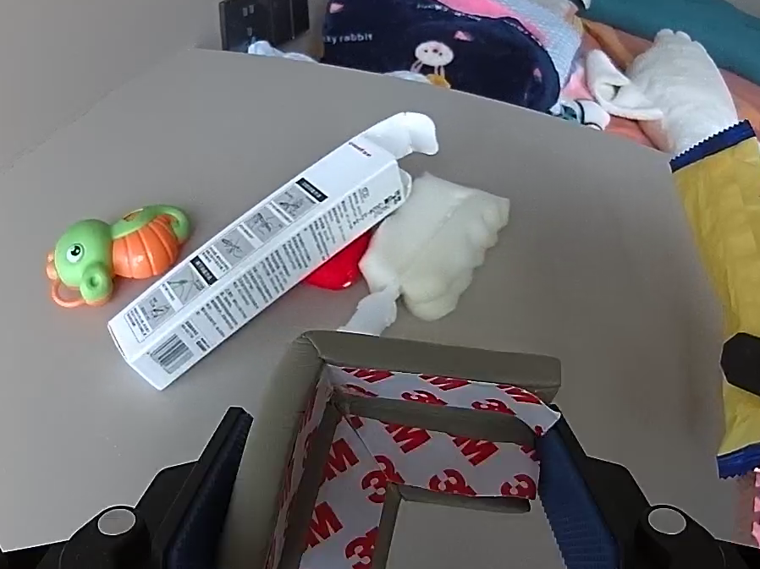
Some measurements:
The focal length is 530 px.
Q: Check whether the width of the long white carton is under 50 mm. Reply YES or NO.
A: YES
